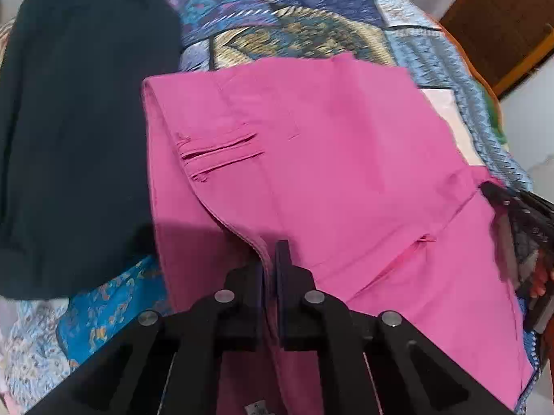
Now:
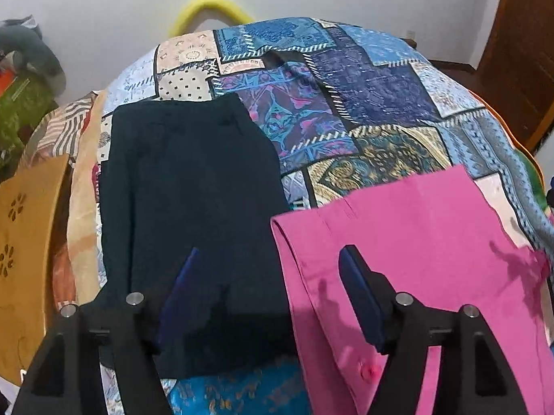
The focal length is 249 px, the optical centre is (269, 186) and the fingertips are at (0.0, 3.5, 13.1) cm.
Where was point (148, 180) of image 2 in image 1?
[39, 66]
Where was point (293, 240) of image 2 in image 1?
[167, 106]
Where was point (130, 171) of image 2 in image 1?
[22, 59]
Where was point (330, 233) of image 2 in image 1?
[227, 103]
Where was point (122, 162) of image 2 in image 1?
[16, 50]
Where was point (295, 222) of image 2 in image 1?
[175, 84]
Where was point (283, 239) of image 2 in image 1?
[154, 105]
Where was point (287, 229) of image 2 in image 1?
[161, 91]
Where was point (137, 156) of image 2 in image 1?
[32, 42]
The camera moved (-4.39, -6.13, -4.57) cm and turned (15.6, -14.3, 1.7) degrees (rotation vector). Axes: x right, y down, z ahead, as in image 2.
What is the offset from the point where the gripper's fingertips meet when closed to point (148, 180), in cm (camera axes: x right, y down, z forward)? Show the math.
Same point in image 1: (39, 66)
Lens distortion: too large to triangulate
Depth by eye ≈ 25.3 cm
Right of the camera ≈ -13.4 cm
Down from the camera ≈ -0.6 cm
From the fingertips = (right, down, depth) - fingertips = (-13.4, -0.6, 25.3) - (0.0, 3.5, 13.1) = (-13.4, -4.1, 12.2) cm
Between the fingers? no
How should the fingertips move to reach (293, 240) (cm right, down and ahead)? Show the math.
Same point in image 1: (167, 106)
Lens distortion: too large to triangulate
Depth by eye ≈ 20.7 cm
Right of the camera = (x - centre x) · depth / focal length = (293 - 269) · 20.7 / 249 = 2.0 cm
Down from the camera = (y - centre y) · depth / focal length = (240 - 186) · 20.7 / 249 = 4.5 cm
From the fingertips = (right, down, depth) - fingertips = (2.0, 4.5, 20.7) - (0.0, 3.5, 13.1) = (2.0, 1.0, 7.6) cm
Between the fingers? no
